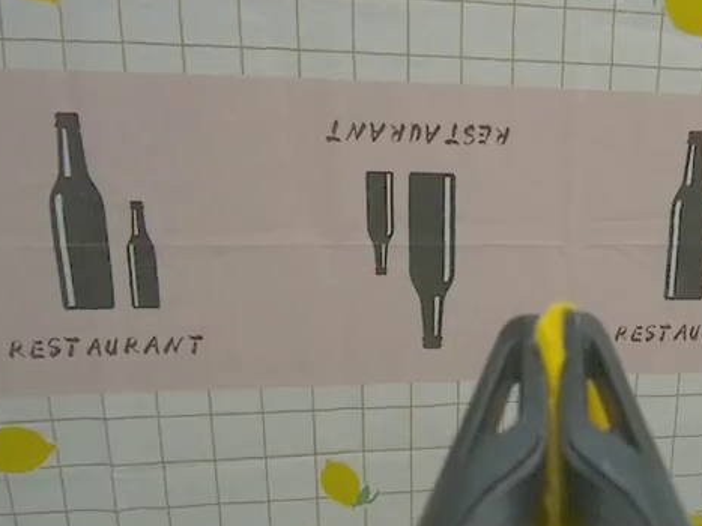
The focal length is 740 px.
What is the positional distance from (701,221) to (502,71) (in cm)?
26.1

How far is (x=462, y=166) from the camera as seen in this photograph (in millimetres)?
712

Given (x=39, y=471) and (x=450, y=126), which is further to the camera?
(x=39, y=471)

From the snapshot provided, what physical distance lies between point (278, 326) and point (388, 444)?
168mm

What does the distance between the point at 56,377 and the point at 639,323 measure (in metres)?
0.578

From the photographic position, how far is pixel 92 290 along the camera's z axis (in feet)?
2.450

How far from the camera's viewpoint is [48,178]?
72.4cm

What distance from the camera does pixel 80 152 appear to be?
2.355ft

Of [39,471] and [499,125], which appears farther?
[39,471]

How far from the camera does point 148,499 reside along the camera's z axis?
0.797 m

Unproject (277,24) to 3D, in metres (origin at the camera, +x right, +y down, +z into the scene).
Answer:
(-0.062, -0.211, 0.688)

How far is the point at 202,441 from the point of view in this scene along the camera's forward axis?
30.77 inches

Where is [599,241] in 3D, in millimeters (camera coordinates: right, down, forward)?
(251, -24, 724)

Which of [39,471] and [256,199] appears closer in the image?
[256,199]

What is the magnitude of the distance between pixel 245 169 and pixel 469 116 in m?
0.213

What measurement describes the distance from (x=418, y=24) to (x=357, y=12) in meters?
0.056

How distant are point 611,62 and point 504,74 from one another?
0.106 metres

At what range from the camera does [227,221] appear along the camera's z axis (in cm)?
73.0

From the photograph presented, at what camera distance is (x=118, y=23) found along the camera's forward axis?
0.691 meters

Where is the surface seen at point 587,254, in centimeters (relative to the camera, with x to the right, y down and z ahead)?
(23.9, -1.0, 72.8)

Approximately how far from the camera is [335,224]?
0.728 meters
